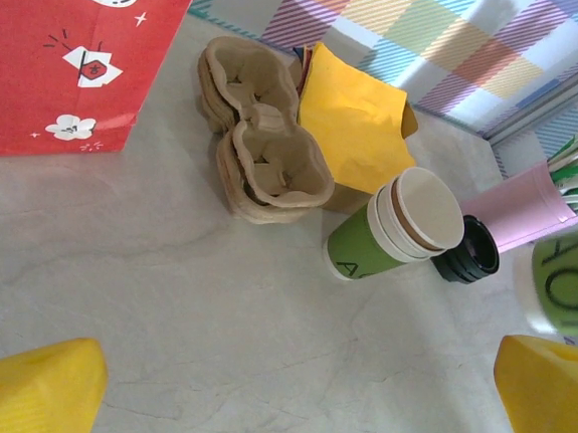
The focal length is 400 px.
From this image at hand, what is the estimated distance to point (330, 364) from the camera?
415 millimetres

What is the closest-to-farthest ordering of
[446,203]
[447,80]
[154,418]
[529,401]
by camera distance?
1. [529,401]
2. [154,418]
3. [446,203]
4. [447,80]

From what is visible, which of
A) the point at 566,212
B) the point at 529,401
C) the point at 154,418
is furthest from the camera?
the point at 566,212

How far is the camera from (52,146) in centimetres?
33.7

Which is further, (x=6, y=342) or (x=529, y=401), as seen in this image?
(x=6, y=342)

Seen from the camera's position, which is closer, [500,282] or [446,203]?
[446,203]

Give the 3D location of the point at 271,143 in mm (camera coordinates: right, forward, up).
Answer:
(-18, 430, 80)

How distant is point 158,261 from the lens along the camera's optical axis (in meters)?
0.365

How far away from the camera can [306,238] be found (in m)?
0.469

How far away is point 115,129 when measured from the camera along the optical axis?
1.132 feet

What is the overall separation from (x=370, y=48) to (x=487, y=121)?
38.0 cm

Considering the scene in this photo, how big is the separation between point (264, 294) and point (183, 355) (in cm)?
10.1

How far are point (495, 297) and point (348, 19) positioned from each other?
494 millimetres

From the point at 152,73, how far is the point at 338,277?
29.6cm

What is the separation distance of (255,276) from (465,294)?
0.352 m

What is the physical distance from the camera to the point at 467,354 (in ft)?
1.750

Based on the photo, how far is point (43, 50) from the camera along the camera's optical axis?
0.243 metres

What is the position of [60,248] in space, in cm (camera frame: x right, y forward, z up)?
(-18.8, 32.7, -2.7)

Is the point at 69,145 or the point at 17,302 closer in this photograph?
the point at 17,302

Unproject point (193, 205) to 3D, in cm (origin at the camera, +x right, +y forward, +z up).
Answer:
(-9.8, 40.9, 1.1)

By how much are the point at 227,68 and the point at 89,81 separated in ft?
0.645

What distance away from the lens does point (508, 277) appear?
0.671 m

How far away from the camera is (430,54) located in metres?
0.674
